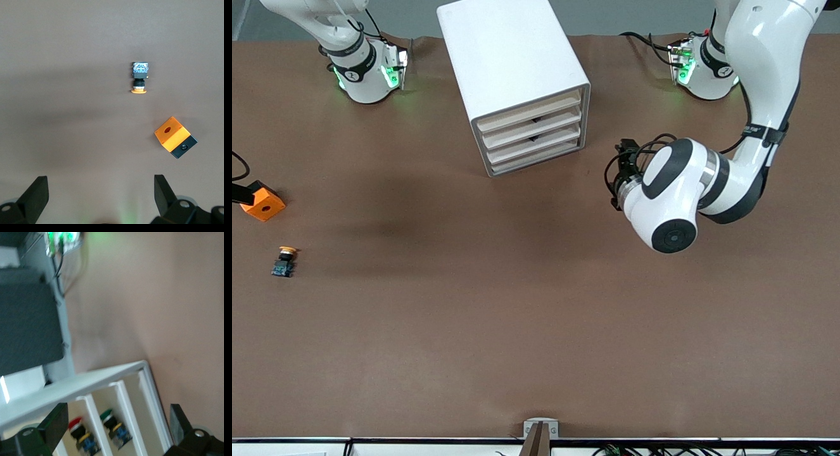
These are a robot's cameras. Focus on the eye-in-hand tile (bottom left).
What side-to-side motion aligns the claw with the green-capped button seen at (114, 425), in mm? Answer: 24 mm left, roughly.
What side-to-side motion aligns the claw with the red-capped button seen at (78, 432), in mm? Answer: 88 mm left, roughly.
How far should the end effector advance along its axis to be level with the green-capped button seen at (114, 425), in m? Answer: 0.202 m along the approach axis.
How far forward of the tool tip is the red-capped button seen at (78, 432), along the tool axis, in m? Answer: 0.168 m.
